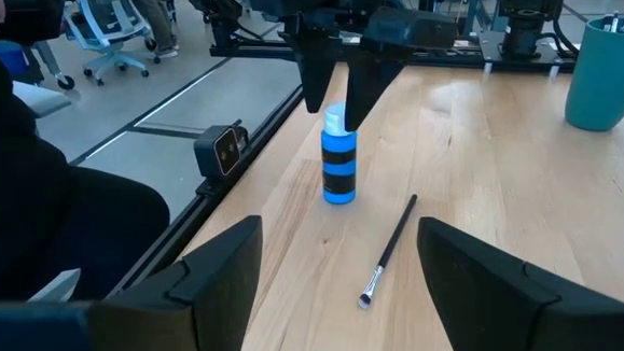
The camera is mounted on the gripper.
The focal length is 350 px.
How far off is point <377, 250> from whoever took this picture? Tell me briefly. -> Relative to the camera, point <377, 250> sits at a depth of 0.309 m.
Which of point <430, 262> and point <347, 209> is at the front, depth-wise? Tell me briefly. -> In the depth comparison of point <430, 262> and point <347, 209>, the closer one is point <430, 262>.
How far is point <369, 238> from me, looking through this camera? Tell me briefly. -> From the lens, point <369, 238> is about 0.320 m away.
Which object, point <53, 135> or point <488, 194>, has more distance to the camera? Tell me briefly. -> Between point <53, 135> and point <488, 194>, the more distant from the lens is point <53, 135>.
Tell me the distance from the viewpoint to point <621, 48>. Tell me briefly. -> In camera coordinates, point <621, 48> has a depth of 0.386 m.
Give an estimate of the distance between point <369, 238> and point <53, 135>. Tell me briefly. -> Measured in 3D, the distance from point <369, 238> to point <53, 135> is 2.786 m.
